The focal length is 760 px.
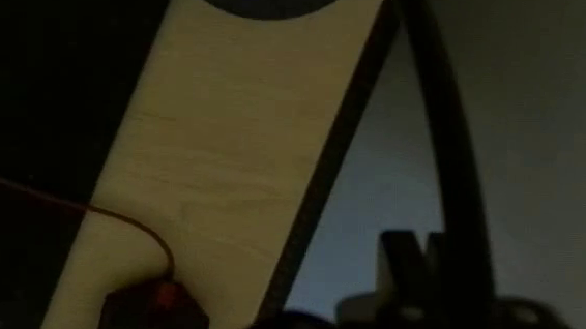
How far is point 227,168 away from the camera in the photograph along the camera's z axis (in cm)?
46.4

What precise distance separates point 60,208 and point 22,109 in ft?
0.202

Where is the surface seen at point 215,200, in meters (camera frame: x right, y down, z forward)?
(-0.048, 0.022, 0.468)

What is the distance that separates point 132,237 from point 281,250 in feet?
0.313

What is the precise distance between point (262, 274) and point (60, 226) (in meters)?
0.130

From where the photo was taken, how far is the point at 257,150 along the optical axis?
0.467 metres

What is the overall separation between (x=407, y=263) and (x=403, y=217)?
807mm

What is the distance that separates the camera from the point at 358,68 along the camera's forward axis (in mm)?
474

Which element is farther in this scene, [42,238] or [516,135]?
[516,135]

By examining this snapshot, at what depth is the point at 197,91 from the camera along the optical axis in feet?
1.464

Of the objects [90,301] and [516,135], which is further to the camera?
[516,135]

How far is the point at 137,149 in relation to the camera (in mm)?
445

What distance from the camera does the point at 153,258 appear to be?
18.37 inches

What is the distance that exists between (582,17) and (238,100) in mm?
483

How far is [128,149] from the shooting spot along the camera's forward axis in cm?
44.4

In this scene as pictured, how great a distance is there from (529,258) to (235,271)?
39.9 centimetres

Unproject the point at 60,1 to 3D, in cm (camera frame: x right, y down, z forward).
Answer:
(-12.4, -8.7, 41.0)

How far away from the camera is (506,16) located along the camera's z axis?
2.984ft

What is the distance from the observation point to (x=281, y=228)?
0.485 metres

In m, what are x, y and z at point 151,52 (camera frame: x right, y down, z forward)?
(-0.080, -0.063, 0.432)

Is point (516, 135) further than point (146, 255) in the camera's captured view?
Yes
